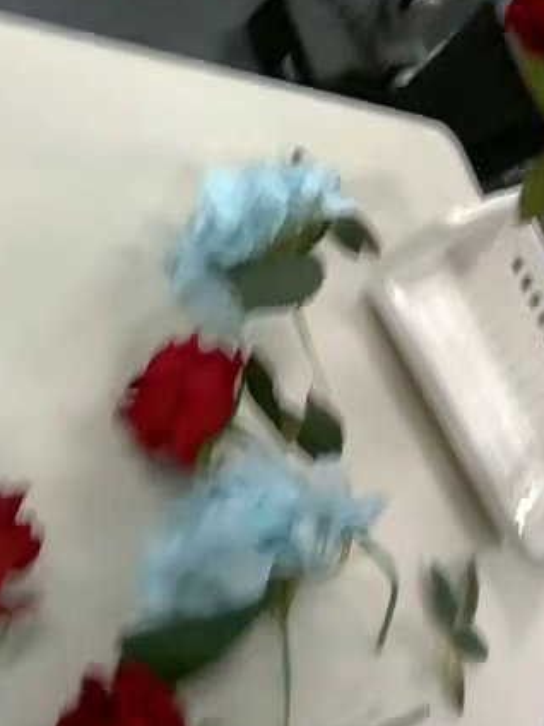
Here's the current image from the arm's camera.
1. Depth order question: does pixel [0, 110] come after pixel [445, 254] going away from the camera?
A) Yes
B) No
B)
2. Pixel [423, 5] — depth?
A) 191.9 cm
B) 350.3 cm
A)
3. Please compare pixel [166, 295] and pixel [382, 185] and say which is nearer to the camera.
A) pixel [166, 295]
B) pixel [382, 185]
A)
4. Now find how far pixel [93, 343] is from pixel [171, 702].
A) 15.3 cm
B) 22.9 cm
B)
5. What depth does the camera see pixel [93, 343] at?
A) 44.6 cm
B) 31.6 cm
A)
6. What's the camera depth reading for pixel [171, 702]?
A) 32.1 cm
B) 18.8 cm
A)
